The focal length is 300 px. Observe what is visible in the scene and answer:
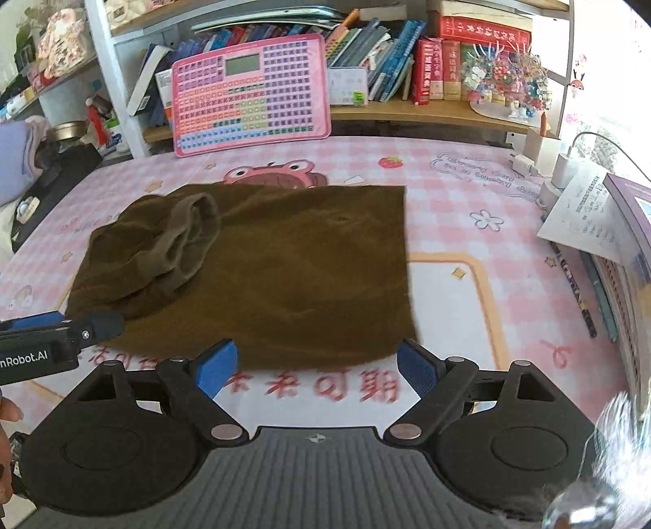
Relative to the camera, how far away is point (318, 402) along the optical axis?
208mm

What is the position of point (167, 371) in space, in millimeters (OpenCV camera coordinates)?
(-44, 30, 80)

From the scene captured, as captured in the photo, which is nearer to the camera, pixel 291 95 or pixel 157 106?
pixel 291 95

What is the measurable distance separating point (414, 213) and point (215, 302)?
9.58 inches

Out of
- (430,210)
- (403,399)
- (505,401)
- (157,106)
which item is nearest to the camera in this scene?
(505,401)

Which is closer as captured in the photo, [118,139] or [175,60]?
[175,60]

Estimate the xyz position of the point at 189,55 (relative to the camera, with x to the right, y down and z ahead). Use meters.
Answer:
(-0.273, -0.473, 0.503)

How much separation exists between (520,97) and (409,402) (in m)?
0.595

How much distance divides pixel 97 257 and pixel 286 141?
1.272 feet

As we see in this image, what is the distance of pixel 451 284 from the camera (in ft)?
0.878

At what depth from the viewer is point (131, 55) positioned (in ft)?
1.649

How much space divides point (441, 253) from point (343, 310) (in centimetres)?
13.2

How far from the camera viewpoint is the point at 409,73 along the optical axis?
0.496 metres

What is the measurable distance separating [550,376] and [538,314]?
6.5 centimetres

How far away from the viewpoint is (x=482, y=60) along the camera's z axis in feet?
1.333

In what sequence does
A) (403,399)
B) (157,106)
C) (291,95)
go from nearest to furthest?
(403,399), (291,95), (157,106)

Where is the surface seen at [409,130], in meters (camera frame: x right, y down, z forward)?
(0.189, -0.280, 0.541)

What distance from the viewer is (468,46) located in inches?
17.74

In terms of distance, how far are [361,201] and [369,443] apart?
0.292 m

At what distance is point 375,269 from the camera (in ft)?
0.868

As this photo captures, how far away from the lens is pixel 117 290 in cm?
25.4

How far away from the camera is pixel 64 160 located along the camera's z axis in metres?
0.593

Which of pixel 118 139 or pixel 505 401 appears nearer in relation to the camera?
pixel 505 401
